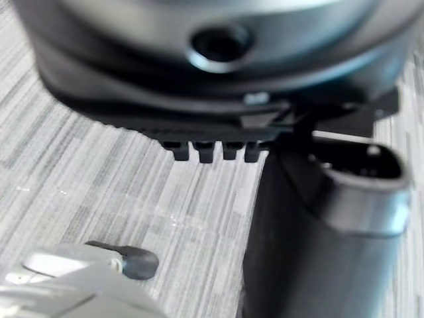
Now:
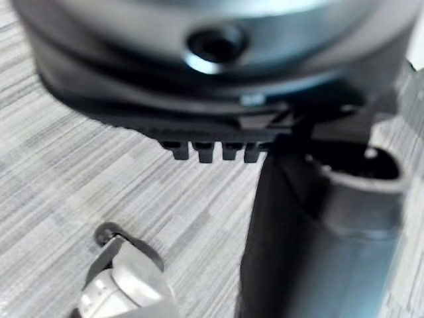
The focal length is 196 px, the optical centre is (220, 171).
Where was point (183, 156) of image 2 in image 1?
on the gripper
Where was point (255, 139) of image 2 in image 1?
on the gripper
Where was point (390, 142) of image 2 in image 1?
hidden
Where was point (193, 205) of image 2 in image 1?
[253, 184]
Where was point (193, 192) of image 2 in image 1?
[248, 174]
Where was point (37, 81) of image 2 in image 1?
[85, 137]
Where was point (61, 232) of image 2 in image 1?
[171, 247]
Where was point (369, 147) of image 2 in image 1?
on the gripper
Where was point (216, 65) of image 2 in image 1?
moved
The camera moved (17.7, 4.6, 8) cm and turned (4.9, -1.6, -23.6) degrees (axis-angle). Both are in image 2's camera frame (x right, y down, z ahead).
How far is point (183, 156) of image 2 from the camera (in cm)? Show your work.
Same point in image 1: it moves with the camera, so can't triangulate
Depth by eye ~ 13.4 cm
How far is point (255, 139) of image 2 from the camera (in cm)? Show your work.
Same point in image 1: it moves with the camera, so can't triangulate
Depth by eye ~ 7.2 cm
